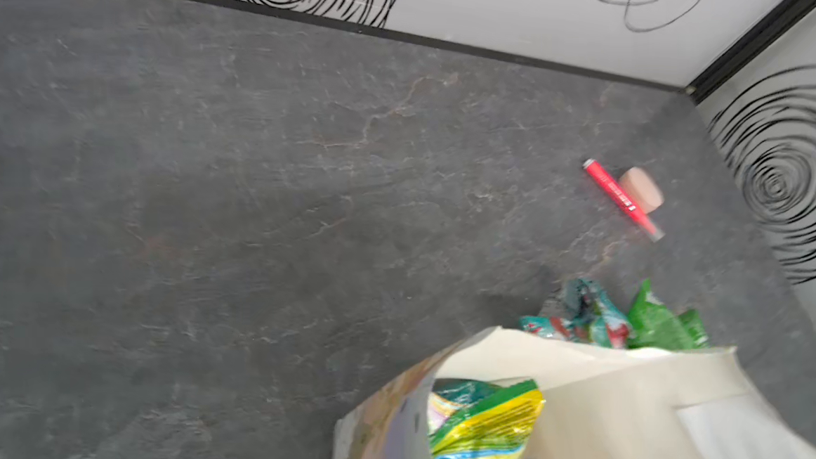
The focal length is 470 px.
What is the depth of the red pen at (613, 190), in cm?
59.2
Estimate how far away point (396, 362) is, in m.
0.42
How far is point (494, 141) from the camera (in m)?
0.60
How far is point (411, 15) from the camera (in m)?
0.66
